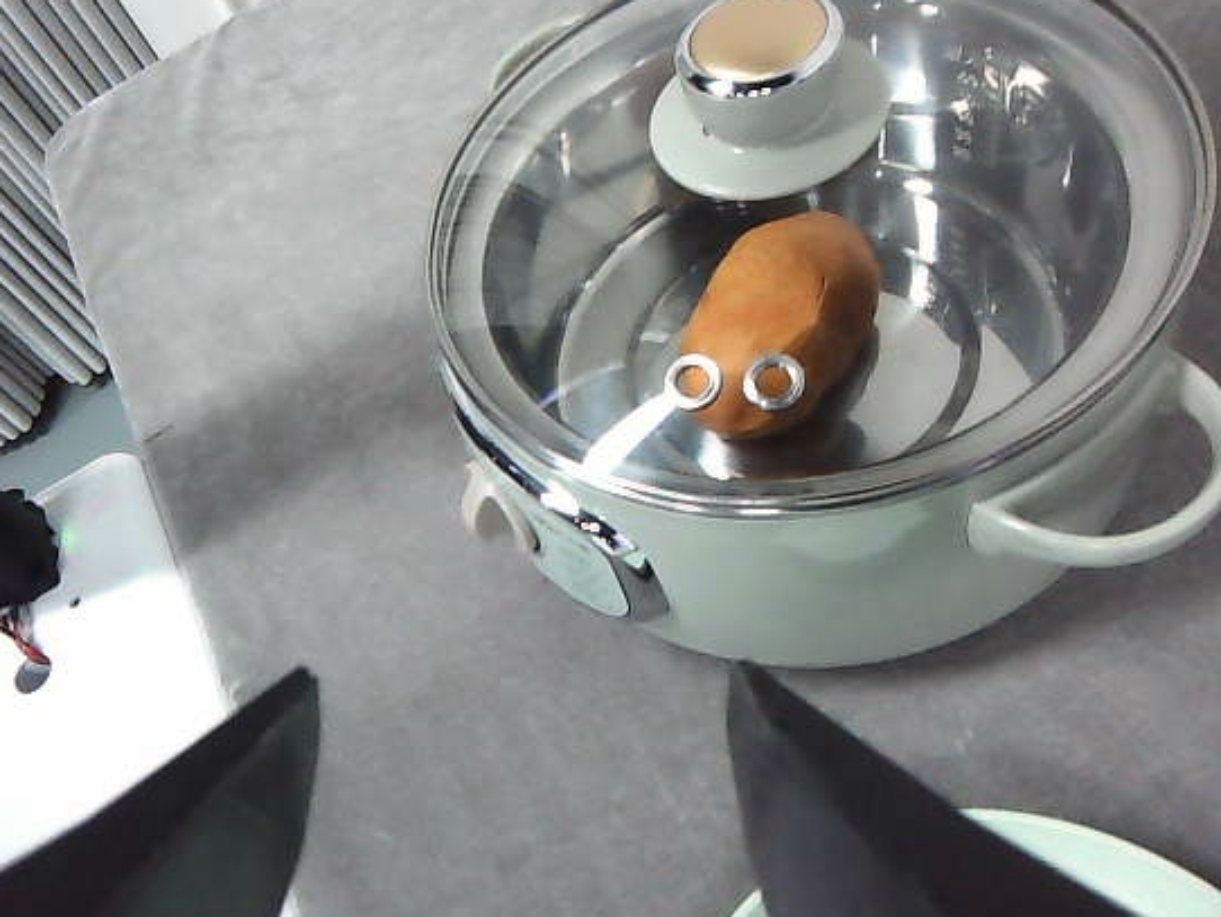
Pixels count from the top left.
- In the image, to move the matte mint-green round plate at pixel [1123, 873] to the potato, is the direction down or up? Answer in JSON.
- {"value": "up"}
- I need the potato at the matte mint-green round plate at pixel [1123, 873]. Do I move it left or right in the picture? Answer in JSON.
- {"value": "right"}
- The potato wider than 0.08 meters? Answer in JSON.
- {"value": false}
